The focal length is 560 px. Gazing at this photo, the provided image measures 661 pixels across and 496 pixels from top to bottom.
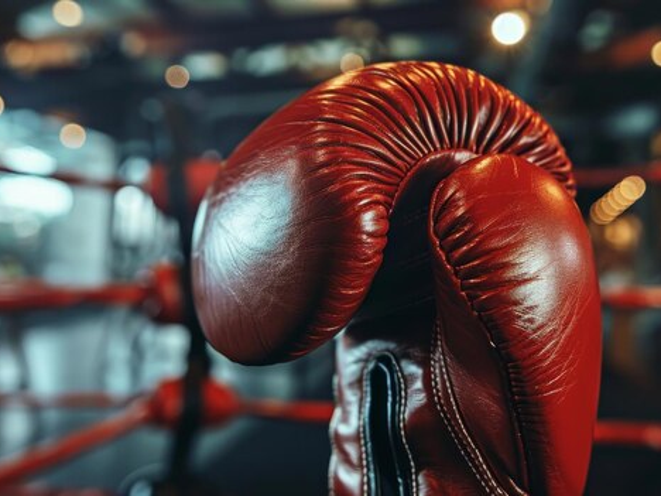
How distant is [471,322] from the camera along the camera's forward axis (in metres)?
0.36

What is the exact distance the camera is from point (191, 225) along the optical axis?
3.38 ft

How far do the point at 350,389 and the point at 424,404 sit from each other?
90 millimetres

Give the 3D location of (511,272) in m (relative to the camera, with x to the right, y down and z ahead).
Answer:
(0.12, 0.02, 0.35)

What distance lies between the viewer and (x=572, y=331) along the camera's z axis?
367 mm

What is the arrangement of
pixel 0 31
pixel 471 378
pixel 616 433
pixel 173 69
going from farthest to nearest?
pixel 173 69
pixel 0 31
pixel 616 433
pixel 471 378

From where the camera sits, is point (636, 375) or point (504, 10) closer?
point (504, 10)

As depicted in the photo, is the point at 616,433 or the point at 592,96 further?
the point at 592,96

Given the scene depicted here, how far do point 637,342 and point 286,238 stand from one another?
18.6 feet

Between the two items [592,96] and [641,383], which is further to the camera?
[592,96]

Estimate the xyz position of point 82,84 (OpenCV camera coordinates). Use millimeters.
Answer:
(-2449, -1624, 5730)

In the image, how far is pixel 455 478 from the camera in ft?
1.30

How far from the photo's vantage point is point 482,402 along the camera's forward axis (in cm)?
38

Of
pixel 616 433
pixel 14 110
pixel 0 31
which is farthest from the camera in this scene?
pixel 14 110

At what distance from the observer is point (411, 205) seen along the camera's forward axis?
0.44 m

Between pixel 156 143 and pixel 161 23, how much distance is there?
431 centimetres

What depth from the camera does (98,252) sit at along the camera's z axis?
826 centimetres

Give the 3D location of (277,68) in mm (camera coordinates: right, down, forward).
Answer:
(-551, -1884, 5947)

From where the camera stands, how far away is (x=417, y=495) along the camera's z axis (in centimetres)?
40

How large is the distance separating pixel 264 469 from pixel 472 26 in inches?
155

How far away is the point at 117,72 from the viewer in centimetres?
562

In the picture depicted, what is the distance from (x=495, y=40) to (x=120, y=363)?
3839 mm

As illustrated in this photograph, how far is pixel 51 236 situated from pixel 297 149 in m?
8.83
